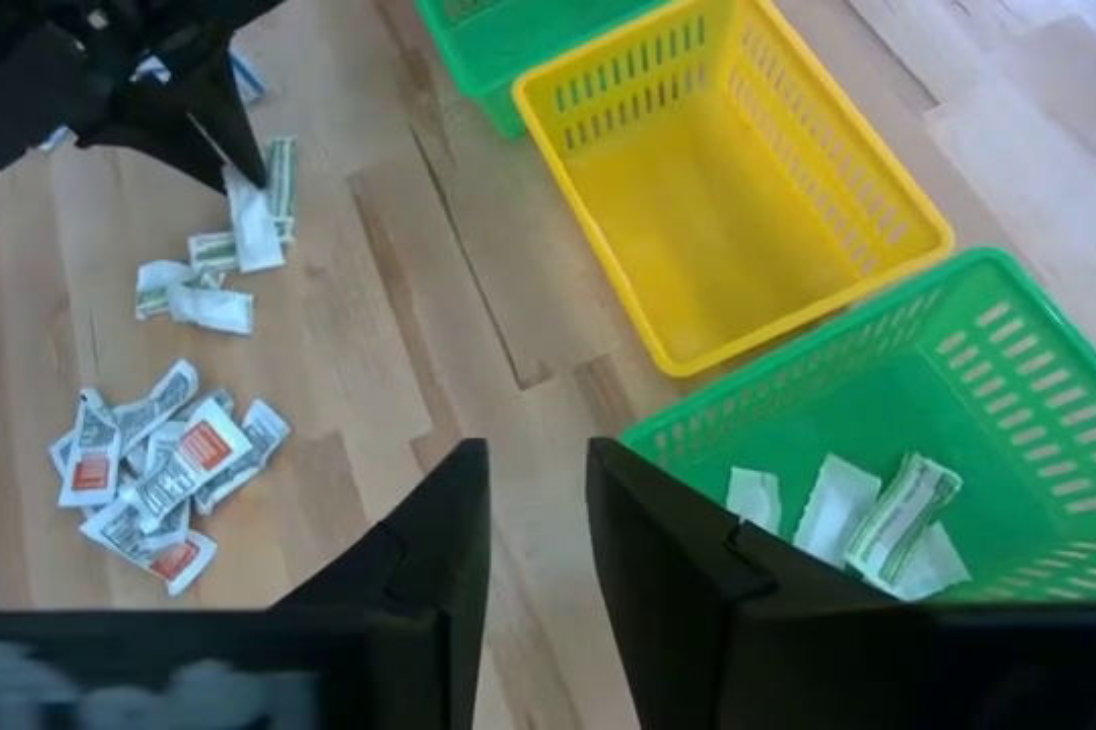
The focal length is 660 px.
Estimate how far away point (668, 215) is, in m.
0.314
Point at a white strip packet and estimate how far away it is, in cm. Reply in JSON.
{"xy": [751, 485], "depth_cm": 26.8}
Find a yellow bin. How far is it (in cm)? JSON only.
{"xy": [758, 213], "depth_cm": 30.5}
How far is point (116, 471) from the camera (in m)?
0.330
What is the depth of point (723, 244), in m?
0.304
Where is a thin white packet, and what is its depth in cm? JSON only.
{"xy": [90, 483], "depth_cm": 33.1}
